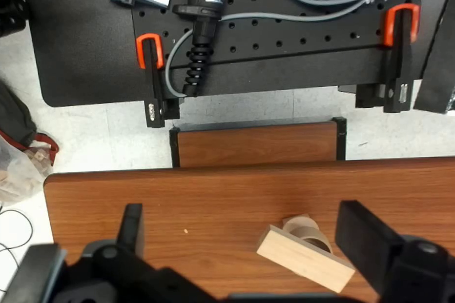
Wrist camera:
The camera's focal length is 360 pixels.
A ruler laid along the block at <312, 263> would read about 96 mm.
Seen from the camera, the block at <312, 263> lies at a depth of 352 mm.
